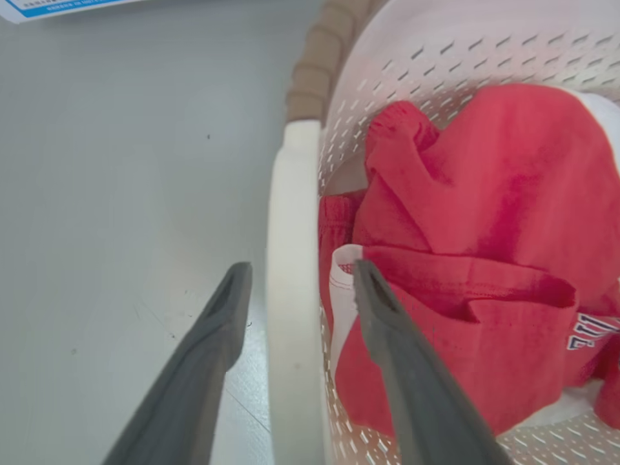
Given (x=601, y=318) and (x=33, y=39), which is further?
(x=33, y=39)

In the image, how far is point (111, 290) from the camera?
24.4cm

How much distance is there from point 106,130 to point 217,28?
0.378 feet

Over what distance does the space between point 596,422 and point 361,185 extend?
218 millimetres

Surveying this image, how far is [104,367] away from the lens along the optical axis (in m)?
0.243

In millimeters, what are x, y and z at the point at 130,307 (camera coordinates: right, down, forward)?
(-142, 59, 245)

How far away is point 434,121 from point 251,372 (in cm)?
21.2

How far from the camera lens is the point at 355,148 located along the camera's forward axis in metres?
0.173

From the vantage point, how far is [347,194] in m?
0.177

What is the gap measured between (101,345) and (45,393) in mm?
67

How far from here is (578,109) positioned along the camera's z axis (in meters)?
0.164

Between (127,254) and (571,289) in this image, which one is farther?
(127,254)

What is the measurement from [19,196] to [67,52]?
118mm

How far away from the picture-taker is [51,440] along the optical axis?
24.4 cm

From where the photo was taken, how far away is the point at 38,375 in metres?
0.243

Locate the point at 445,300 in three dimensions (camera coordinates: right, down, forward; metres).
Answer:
(0.067, 0.034, 0.156)

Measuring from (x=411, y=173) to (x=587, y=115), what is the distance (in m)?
0.106

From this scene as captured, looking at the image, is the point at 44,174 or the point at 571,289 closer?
the point at 571,289

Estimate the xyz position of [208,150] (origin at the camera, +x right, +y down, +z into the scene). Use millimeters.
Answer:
(-77, -62, 243)

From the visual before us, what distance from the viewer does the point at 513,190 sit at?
16.8cm

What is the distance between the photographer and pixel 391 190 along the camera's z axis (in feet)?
0.518
